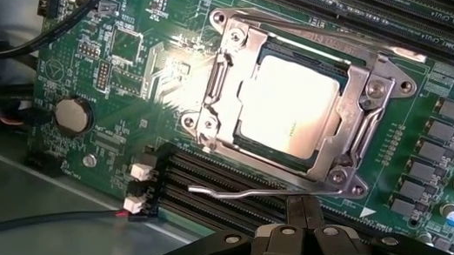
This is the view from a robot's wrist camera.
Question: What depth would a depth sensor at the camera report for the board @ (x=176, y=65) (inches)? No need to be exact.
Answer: about 7 inches

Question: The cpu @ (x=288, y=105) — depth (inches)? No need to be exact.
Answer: about 6 inches

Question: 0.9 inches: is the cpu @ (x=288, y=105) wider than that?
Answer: yes

